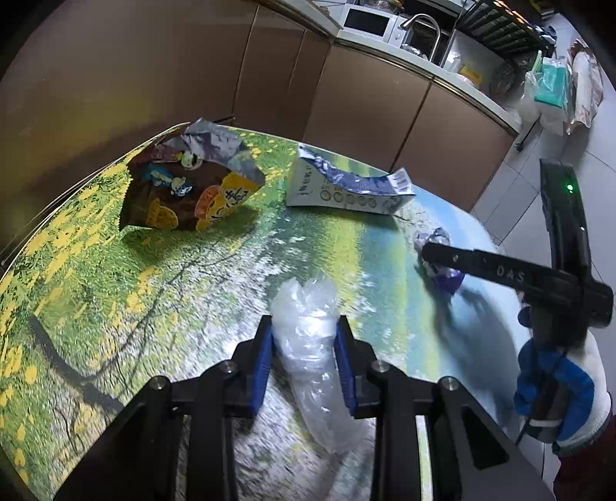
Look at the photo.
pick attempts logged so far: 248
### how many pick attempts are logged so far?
248 pick attempts

### Compute the depth of the purple wrapper near (x=448, y=278) in camera coordinates. Answer in mm. A rough figure will do. Number only.
187

### So how far away from us is pixel (x=464, y=103) in this picture in mm? A rough figure will do. Number only.
646

### Is the table near (x=192, y=278) or is the crushed blue-and-white milk carton near (x=346, y=189) the farther one from the camera?
crushed blue-and-white milk carton

### Depth to the brown snack bag near (x=189, y=185), please. Answer in mm. A rough figure will do. Number only.
135

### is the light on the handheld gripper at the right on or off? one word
on

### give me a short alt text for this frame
Grippers picking up litter from a colorful tabletop

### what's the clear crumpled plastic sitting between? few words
the two near gripper jaws

